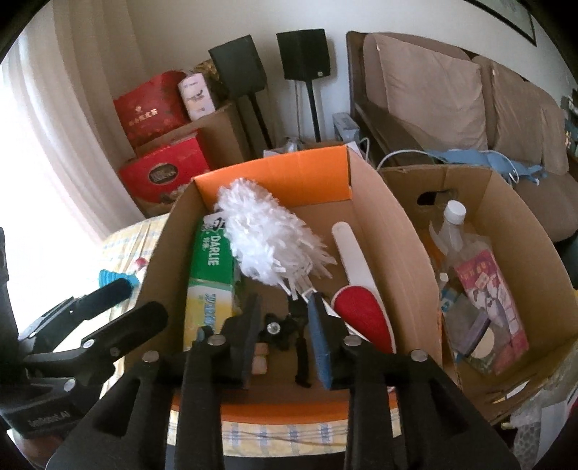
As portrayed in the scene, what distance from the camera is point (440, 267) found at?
25.8 cm

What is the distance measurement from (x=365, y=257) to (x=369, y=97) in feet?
2.801

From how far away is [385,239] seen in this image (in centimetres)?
22.4

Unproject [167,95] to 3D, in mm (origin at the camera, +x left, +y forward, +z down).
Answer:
(369, 531, -462)

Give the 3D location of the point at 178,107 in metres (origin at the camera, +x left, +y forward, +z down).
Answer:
(0.343, 0.582, -0.440)

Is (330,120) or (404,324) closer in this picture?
(404,324)

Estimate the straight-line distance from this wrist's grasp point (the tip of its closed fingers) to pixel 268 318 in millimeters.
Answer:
112

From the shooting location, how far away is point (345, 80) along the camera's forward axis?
2.660 feet

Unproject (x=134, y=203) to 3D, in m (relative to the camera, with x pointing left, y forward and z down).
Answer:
(0.477, 0.597, -0.120)

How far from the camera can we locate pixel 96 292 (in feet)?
0.419

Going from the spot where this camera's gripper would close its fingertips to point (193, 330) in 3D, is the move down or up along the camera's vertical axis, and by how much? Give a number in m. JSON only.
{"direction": "down", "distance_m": 0.053}

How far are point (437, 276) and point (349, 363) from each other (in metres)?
0.269

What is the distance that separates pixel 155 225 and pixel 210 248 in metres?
0.237

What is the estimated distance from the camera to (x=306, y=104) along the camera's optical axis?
0.889 m

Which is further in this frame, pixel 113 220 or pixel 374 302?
pixel 113 220

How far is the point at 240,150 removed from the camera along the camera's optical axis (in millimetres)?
735

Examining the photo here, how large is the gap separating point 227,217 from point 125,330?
8.27 inches

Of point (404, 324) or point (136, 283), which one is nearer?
point (404, 324)

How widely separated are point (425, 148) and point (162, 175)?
0.905 m

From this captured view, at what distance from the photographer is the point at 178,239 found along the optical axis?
0.262 m

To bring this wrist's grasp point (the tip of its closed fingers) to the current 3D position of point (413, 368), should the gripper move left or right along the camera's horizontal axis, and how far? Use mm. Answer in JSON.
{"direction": "right", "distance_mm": 43}

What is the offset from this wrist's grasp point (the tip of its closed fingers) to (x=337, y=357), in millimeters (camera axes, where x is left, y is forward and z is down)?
(-19, -58, 6)

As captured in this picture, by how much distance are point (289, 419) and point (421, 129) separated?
34.09 inches

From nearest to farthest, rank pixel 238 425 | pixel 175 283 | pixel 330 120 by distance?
pixel 238 425, pixel 175 283, pixel 330 120

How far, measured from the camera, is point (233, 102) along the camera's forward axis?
0.691m

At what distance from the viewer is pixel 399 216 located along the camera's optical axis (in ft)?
0.623

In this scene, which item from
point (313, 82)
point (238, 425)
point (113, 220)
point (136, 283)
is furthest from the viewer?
point (313, 82)
